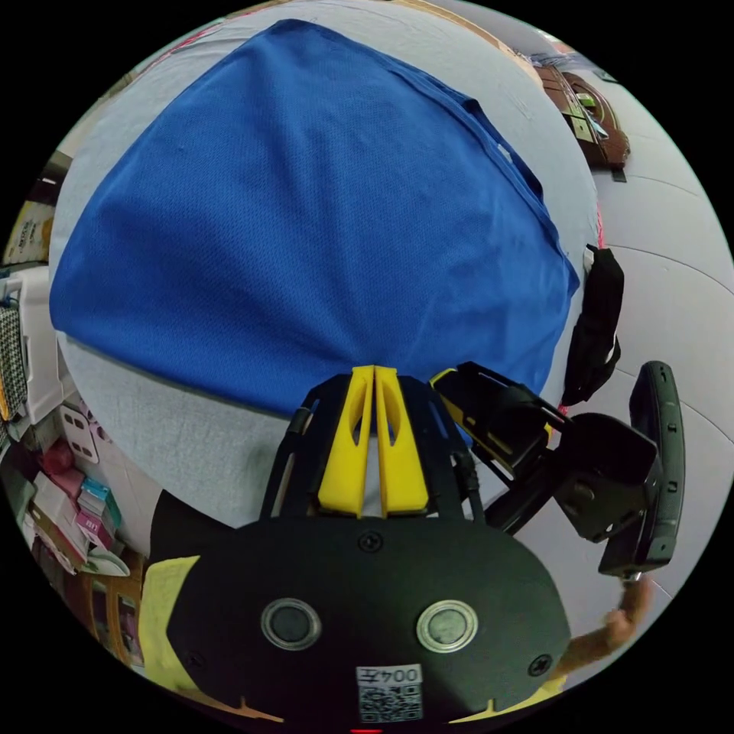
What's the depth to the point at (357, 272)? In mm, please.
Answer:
144 mm.
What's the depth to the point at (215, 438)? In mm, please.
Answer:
140 mm.
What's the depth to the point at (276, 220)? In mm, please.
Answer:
110 mm.
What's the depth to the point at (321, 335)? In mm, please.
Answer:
149 mm.
